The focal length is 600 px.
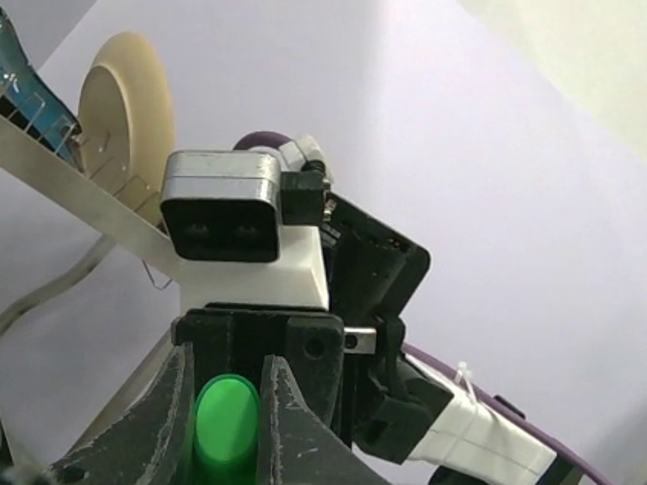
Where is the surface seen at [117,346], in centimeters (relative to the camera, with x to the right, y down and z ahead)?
(-29.3, 14.7, 81.8)

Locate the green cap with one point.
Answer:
(225, 461)

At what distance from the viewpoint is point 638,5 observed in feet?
2.75

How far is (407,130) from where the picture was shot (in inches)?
32.93

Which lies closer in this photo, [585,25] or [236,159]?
[236,159]

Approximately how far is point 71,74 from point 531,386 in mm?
780

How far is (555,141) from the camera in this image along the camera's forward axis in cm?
83.0

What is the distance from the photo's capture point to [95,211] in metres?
0.48

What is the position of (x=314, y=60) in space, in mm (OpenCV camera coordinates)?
(-15, -249, 850)

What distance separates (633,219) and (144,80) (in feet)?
2.10

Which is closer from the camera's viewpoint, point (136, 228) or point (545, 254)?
point (136, 228)

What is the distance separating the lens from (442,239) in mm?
819

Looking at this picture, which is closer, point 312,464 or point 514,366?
point 312,464

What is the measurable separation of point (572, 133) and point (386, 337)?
0.62 metres

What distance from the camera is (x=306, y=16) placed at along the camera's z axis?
2.815 ft

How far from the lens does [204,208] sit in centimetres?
20.5

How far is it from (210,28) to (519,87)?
0.43 metres

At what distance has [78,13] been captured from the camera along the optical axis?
86.5cm
